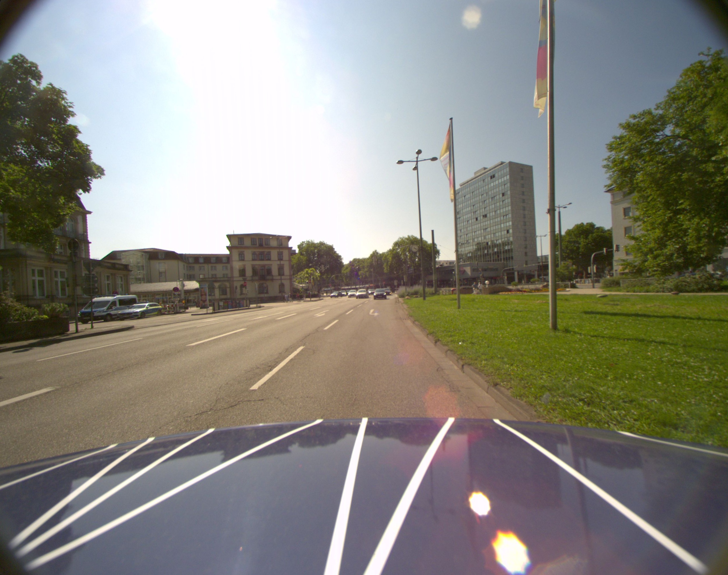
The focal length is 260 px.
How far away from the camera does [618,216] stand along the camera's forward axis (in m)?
49.8

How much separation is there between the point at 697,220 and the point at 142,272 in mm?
102509

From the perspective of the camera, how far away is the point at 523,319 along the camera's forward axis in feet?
31.2

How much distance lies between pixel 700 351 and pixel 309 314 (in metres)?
16.2

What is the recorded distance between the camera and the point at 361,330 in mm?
10025

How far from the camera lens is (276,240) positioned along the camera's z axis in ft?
207

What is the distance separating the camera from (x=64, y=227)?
1246 centimetres

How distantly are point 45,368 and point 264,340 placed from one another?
5215 mm

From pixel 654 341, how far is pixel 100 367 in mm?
12851

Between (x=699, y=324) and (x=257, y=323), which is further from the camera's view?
(x=257, y=323)

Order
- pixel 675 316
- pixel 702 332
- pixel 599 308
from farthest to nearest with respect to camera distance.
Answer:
pixel 599 308 → pixel 675 316 → pixel 702 332

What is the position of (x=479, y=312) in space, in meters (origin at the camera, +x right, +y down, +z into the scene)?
(5.35, 1.05, 12.03)

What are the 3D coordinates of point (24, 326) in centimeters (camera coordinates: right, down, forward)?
(-1396, 148, 1047)

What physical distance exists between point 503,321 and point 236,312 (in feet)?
75.9

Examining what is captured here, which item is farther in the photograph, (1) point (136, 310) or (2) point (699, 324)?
(1) point (136, 310)

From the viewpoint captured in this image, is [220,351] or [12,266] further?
[12,266]

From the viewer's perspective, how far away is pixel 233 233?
58.6 m

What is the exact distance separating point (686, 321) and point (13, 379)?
1679cm

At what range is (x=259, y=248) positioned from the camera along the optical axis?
2412 inches

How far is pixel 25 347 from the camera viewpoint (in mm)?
9480

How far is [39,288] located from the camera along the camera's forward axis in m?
25.6

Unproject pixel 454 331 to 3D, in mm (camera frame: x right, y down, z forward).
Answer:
(2809, 1284, 8033)

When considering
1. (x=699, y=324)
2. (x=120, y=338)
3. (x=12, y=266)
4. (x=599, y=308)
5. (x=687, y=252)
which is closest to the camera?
(x=699, y=324)
